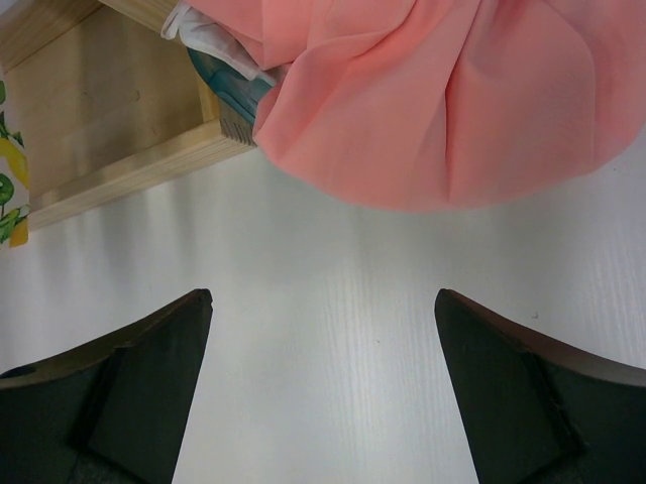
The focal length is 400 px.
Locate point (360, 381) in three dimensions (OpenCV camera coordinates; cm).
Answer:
(2.8, 11.3, 33.0)

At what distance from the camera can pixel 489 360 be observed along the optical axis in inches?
4.02

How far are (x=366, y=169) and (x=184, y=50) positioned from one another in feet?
0.942

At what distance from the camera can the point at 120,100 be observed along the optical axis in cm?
43.9

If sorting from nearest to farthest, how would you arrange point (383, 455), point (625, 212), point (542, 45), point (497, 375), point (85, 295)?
point (497, 375) → point (542, 45) → point (625, 212) → point (383, 455) → point (85, 295)

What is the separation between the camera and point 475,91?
193 mm

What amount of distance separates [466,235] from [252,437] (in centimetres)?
27.3

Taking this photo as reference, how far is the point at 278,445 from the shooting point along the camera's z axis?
1.200ft

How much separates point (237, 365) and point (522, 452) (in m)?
0.333

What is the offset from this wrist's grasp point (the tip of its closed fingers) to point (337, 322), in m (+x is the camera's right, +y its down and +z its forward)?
(0.011, 0.045, 0.189)

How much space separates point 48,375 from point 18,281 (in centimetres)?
60.0

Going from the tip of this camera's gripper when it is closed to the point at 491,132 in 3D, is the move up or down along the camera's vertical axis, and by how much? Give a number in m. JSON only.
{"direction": "up", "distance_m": 0.077}

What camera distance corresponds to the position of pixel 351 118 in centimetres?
22.0

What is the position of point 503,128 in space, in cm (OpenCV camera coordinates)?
(8.9, -5.9, 19.8)

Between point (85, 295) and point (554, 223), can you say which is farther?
point (85, 295)

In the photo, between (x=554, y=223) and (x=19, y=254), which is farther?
(x=19, y=254)

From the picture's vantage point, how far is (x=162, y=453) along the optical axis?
0.343ft

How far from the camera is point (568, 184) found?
265 millimetres

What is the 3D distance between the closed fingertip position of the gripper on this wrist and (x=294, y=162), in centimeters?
11.3

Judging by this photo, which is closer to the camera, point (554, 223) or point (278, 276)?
point (554, 223)

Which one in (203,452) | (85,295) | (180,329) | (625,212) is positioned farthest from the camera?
(85,295)

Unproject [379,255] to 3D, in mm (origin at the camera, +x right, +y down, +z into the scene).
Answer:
(42, 8, 322)

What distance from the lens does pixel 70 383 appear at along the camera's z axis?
6.8 centimetres

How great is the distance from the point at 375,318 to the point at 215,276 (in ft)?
0.552

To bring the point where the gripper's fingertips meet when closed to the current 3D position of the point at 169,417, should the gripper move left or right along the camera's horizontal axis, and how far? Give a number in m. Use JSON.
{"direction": "left", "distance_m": 0.042}

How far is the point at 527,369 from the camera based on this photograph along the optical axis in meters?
0.082

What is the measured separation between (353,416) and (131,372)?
0.279m
